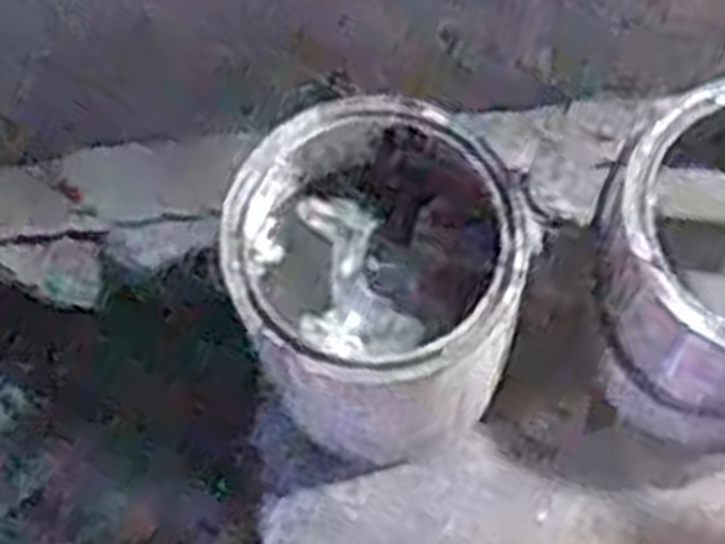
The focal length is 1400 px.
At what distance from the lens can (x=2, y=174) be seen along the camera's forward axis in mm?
992

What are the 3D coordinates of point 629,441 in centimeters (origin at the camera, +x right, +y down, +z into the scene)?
(17.4, 11.0, 91.3)

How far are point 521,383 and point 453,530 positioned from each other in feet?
0.344

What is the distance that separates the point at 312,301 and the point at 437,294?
76mm

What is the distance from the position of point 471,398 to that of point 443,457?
0.144 feet

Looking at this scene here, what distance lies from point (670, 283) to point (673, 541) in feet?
0.759

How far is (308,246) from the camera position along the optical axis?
33.75 inches

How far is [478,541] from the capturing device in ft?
2.929

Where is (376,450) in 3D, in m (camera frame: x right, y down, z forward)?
(0.009, 0.114, 0.899)

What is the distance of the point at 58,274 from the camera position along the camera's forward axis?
1.031m

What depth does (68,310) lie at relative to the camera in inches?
41.33

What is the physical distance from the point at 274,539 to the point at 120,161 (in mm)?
281

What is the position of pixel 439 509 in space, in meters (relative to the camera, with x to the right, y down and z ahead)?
(0.049, 0.152, 0.900)

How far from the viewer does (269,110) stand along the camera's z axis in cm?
92.9

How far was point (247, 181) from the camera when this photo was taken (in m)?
0.772

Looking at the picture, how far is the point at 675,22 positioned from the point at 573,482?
0.989 ft

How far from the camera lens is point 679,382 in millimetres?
807

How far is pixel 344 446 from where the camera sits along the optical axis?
2.908 feet
